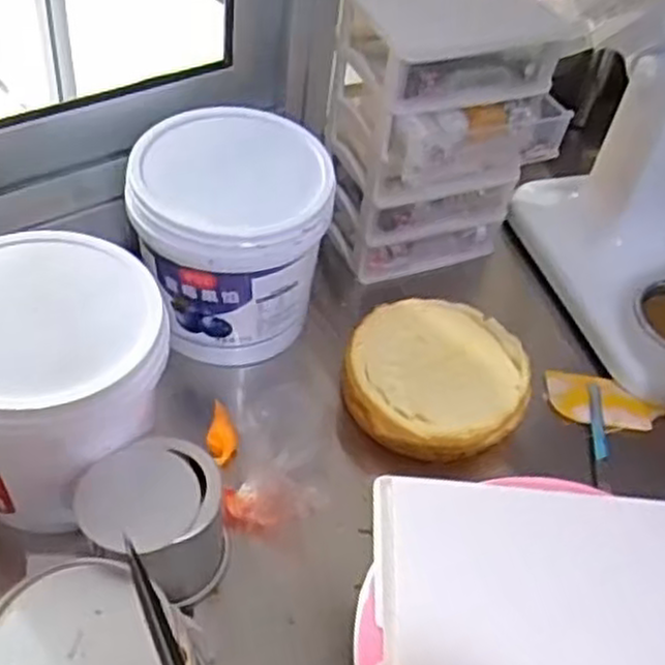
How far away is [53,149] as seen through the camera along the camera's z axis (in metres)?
0.88

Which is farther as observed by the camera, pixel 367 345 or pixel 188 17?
pixel 188 17

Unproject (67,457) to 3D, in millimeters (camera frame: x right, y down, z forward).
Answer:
(-208, 98, 640)

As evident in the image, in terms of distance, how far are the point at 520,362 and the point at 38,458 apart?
1.573 ft

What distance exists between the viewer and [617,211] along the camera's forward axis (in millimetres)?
963

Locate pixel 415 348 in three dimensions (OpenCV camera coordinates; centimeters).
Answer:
(8.3, 1.6, 83.2)

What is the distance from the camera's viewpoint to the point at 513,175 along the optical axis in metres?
0.95

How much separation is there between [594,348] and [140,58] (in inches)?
56.96

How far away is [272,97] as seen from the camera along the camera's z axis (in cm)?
93.3

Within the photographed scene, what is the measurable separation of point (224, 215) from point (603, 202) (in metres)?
0.47

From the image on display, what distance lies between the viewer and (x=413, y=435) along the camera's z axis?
0.78 m

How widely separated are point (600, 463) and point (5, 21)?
83.98 inches

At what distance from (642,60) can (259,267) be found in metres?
0.49

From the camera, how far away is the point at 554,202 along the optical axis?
101.1 centimetres

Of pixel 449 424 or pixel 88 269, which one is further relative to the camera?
pixel 449 424

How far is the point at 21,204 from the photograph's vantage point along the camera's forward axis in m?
0.88

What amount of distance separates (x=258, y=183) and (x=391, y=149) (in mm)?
153

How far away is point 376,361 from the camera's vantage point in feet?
2.68

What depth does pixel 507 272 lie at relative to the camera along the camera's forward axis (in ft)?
3.45

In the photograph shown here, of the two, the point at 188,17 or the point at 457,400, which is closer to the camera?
the point at 457,400

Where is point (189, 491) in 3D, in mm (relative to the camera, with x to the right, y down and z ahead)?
(-112, 125, 642)

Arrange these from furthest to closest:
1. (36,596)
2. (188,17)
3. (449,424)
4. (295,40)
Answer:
(188,17)
(295,40)
(449,424)
(36,596)

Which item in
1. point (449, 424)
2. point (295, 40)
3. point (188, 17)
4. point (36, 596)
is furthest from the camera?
point (188, 17)
